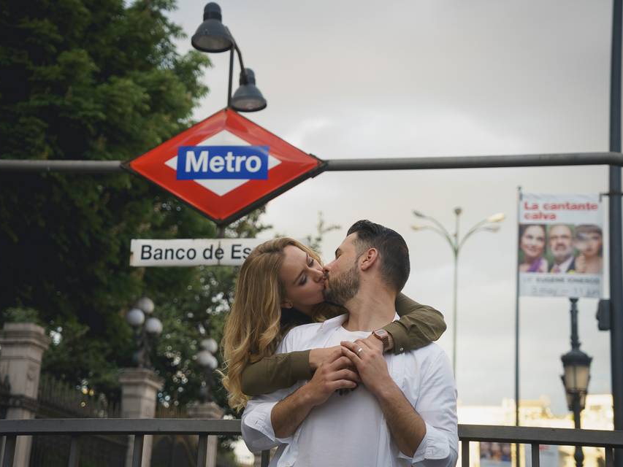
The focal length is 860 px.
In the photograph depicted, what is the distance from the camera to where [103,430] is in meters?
4.21

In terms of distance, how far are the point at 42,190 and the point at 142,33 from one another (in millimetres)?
5043

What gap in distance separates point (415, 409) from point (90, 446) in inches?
603

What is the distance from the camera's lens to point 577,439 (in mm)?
3622

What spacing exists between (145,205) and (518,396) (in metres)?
15.5

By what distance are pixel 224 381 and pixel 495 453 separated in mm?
25960

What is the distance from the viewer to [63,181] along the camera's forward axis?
1736 centimetres

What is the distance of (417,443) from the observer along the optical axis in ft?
10.1

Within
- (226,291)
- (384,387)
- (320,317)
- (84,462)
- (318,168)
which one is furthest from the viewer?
(226,291)

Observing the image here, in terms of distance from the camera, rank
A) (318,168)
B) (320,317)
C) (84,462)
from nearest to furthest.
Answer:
(320,317) → (318,168) → (84,462)

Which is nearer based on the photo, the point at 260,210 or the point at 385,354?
the point at 385,354

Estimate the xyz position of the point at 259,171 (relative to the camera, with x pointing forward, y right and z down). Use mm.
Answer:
(7648, -462, -557)

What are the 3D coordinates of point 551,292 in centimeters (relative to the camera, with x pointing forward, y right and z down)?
(1418, 398, 99)

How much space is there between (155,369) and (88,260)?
1609 centimetres

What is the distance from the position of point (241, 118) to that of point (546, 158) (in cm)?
277

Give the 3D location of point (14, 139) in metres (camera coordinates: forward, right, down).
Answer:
(16.94, -5.86, -1.86)

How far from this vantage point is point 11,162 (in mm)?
8300

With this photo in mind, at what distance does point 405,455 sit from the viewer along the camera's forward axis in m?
3.13

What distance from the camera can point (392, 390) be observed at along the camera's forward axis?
10.3 ft

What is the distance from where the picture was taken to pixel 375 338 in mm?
3252

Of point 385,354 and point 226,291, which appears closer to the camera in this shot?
point 385,354

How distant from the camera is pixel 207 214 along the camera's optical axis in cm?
763

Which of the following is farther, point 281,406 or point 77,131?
point 77,131
